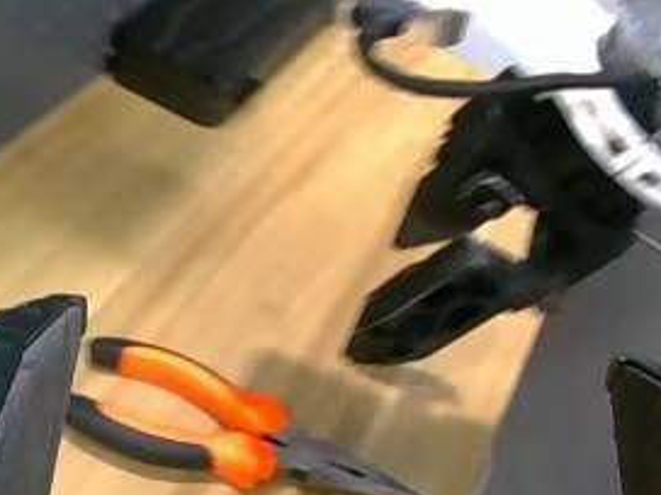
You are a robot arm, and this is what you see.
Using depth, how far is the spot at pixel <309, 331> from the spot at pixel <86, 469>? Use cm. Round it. It's about 14 cm.
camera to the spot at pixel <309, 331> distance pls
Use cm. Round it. The spot at pixel <309, 331> sits about 48 cm away.
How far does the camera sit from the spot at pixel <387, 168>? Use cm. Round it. It's 60 cm away.
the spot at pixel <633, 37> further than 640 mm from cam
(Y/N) N.
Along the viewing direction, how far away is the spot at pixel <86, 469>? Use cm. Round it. 39 cm or so.
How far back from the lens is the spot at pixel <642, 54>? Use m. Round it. It's about 0.28 m away.
